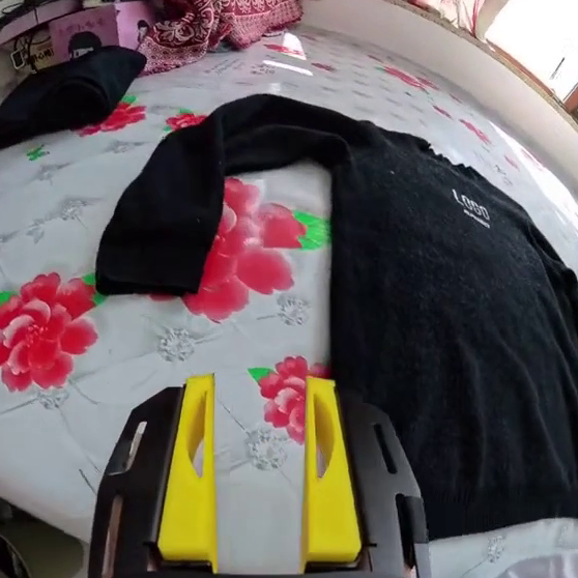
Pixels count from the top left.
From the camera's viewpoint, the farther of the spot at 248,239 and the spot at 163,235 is the spot at 248,239.
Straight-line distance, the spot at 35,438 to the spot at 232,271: 24.8 cm.
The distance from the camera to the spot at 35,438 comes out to 16.3 cm.
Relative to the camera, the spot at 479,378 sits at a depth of 29.6 cm.
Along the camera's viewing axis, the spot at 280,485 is 19.4 cm out.
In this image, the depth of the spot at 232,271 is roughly 30.3 cm.
